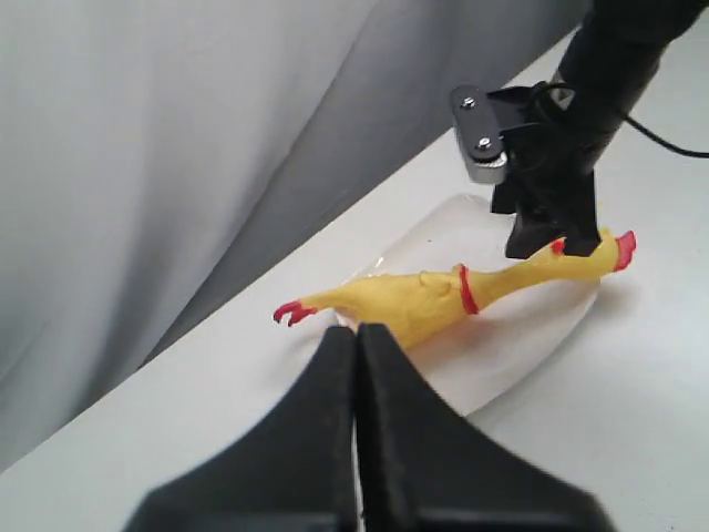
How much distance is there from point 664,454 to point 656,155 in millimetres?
322

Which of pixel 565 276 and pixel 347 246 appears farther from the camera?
pixel 347 246

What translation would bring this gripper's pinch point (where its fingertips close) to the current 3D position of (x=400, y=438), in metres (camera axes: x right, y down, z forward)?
(0.005, -0.006, -0.047)

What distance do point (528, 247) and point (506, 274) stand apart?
0.077 m

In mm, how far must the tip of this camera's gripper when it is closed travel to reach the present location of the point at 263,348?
563

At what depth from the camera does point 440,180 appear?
71.1cm

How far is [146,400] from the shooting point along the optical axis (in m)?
0.695

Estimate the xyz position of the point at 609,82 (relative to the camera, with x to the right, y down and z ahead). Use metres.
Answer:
(0.148, -0.091, 0.316)

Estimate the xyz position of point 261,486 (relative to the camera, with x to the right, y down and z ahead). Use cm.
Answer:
(-1.0, 2.6, 5.8)

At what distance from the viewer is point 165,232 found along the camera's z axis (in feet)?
2.847

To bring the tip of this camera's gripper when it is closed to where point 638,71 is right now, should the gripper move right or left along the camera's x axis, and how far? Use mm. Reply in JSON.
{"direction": "right", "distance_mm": 158}

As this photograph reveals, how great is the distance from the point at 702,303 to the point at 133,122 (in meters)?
0.703

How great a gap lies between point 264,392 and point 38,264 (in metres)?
0.423

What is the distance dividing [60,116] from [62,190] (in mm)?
103

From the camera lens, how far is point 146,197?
2.699ft

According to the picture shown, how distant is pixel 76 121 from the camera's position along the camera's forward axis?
0.727 meters

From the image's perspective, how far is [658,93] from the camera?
25.47 inches

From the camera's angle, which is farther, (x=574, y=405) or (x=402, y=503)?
(x=574, y=405)

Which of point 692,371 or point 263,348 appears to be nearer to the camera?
point 692,371

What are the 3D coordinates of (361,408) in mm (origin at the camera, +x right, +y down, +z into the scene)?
(2, 31, 101)

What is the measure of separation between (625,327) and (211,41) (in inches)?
24.27

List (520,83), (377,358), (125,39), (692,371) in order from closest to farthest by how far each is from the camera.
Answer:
(377,358) → (692,371) → (125,39) → (520,83)

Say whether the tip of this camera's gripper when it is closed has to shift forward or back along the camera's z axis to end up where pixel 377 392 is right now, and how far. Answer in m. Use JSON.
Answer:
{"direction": "back", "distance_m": 0.032}

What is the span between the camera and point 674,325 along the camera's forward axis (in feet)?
1.561

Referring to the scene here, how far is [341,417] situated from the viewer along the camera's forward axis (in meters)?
0.079

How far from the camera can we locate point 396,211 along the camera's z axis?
2.334 feet

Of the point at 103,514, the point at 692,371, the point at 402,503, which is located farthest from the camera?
the point at 103,514
